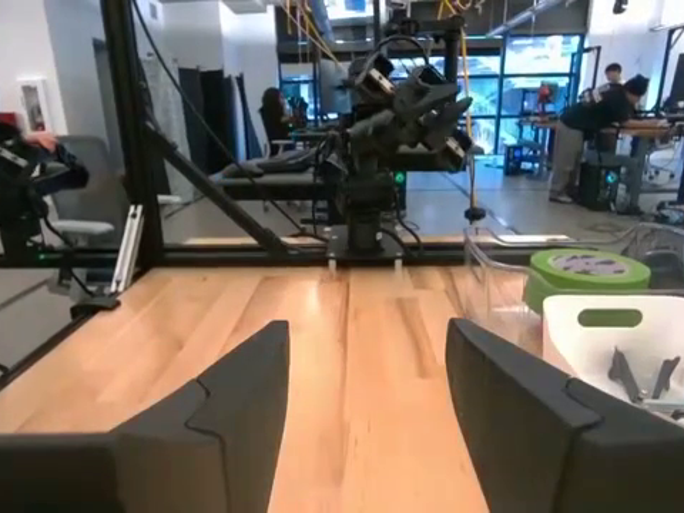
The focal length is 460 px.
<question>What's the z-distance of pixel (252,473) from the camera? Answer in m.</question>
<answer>The camera is 0.07 m from pixel (252,473).</answer>
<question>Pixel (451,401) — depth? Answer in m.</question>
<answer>About 0.41 m.</answer>
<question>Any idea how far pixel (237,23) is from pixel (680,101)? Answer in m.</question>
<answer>Approximately 4.23 m.</answer>
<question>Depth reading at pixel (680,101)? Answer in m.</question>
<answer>3.84 m, roughly.</answer>
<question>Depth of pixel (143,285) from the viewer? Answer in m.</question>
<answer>Approximately 0.69 m.</answer>
